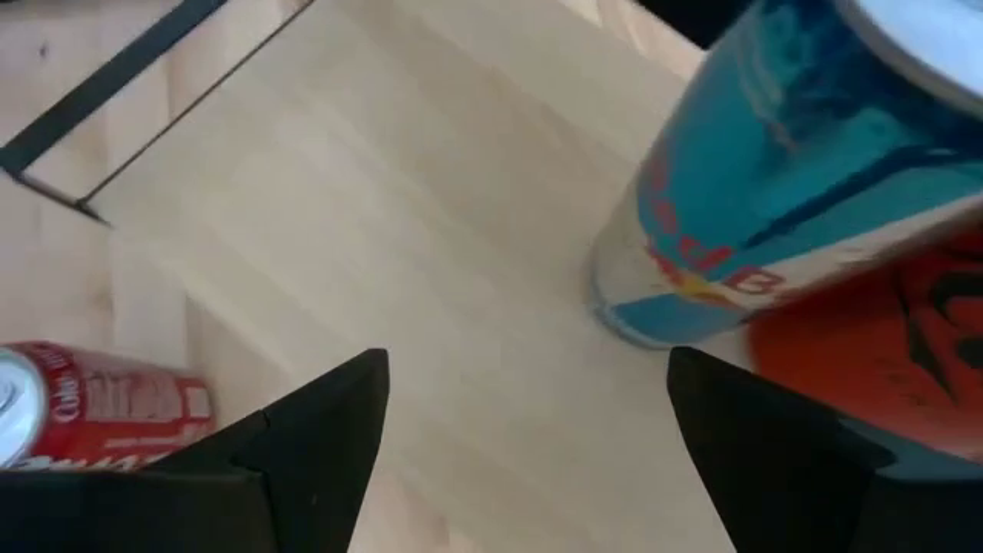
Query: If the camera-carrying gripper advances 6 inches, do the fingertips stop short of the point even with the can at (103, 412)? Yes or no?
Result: No
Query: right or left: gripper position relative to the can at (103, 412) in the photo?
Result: Right
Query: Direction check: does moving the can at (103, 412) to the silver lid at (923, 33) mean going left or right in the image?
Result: Right
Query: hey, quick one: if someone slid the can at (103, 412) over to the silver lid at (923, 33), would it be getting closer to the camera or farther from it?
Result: Closer
